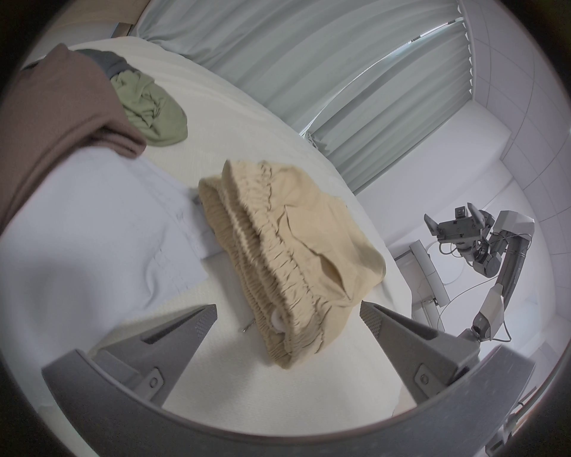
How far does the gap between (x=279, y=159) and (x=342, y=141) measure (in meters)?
1.380

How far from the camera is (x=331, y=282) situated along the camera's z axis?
0.441 feet

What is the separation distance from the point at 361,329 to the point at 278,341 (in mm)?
176

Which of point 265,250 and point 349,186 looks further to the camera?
point 349,186

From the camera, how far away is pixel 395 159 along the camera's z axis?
67.56 inches

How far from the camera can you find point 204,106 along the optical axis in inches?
9.39

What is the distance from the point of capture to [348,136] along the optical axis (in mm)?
1320

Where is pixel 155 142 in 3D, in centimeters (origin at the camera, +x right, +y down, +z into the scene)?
(-13.5, -9.0, 11.7)

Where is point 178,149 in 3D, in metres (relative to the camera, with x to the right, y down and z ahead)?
(-0.122, -0.090, 0.141)

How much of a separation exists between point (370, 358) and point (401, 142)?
2255mm

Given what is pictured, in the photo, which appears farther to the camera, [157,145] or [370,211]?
[370,211]

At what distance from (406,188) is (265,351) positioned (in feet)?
8.225

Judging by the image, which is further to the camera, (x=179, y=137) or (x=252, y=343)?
(x=179, y=137)

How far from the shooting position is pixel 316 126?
118.0 centimetres

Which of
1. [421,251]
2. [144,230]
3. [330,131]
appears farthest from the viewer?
[421,251]

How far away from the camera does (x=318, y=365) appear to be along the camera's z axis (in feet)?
0.363

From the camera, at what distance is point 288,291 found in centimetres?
8.6

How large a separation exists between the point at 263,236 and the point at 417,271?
110.94 inches

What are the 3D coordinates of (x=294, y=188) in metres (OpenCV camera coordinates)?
(0.010, -0.046, 0.170)

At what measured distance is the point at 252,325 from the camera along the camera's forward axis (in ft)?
0.325

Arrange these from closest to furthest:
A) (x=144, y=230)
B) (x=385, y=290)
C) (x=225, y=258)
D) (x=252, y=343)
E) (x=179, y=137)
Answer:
(x=144, y=230) → (x=252, y=343) → (x=225, y=258) → (x=179, y=137) → (x=385, y=290)

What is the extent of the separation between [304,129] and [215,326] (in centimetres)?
144.2

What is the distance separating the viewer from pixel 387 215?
1.989 metres
